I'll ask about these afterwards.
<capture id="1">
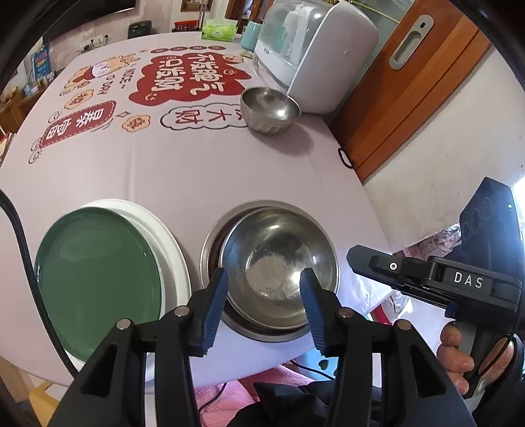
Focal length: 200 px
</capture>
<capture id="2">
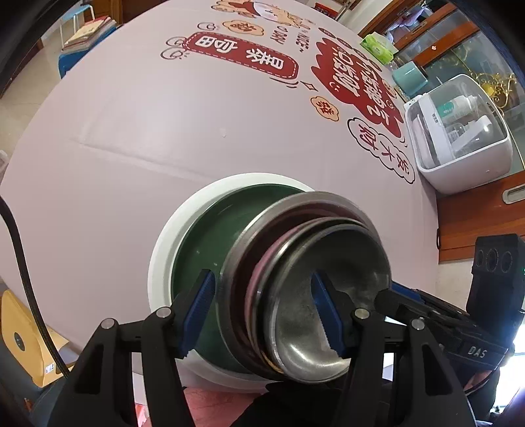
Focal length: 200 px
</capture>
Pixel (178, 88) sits 20.5 cm from the camera.
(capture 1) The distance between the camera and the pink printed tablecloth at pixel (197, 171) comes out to 27.8 cm.
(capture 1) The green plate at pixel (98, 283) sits 16.2 cm from the camera.
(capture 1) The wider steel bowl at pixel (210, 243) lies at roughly 19.0 cm from the camera.
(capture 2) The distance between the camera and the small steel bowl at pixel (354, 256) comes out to 13.0 cm.
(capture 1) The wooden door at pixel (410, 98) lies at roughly 22.1 cm from the camera.
